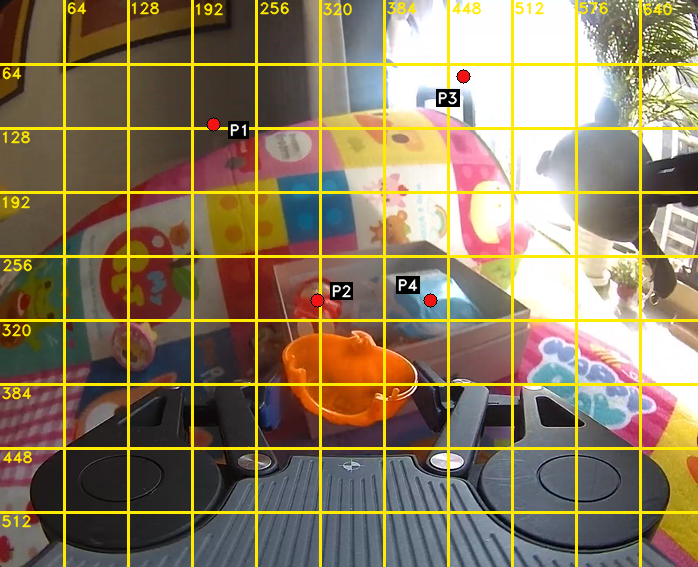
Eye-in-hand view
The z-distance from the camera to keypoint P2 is 33 cm.
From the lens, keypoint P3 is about 219 cm away.
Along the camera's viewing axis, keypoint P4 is 28 cm out.
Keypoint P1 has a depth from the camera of 103 cm.
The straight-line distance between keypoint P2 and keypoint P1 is 105 cm.
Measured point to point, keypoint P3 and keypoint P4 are 275 cm apart.
